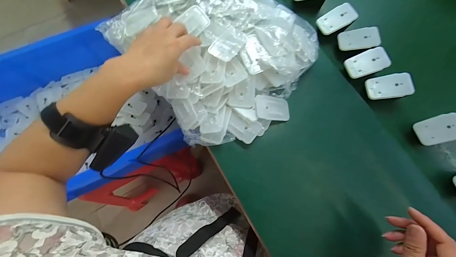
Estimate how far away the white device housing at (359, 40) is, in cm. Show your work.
Opposite edges: (337, 43), (379, 35)
True span ~ 8.3 cm
Span in pixels = sqrt((379 - 337)**2 + (43 - 35)**2) = 43 px
Focal length ~ 210 px
Distance = focal length * true span / span in pixels = 210 * 8.3 / 43 = 40.5 cm
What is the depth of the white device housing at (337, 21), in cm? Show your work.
Opposite edges: (318, 28), (354, 9)
True span ~ 8.2 cm
Span in pixels = sqrt((354 - 318)**2 + (28 - 9)**2) = 41 px
Distance = focal length * true span / span in pixels = 210 * 8.2 / 41 = 42.0 cm
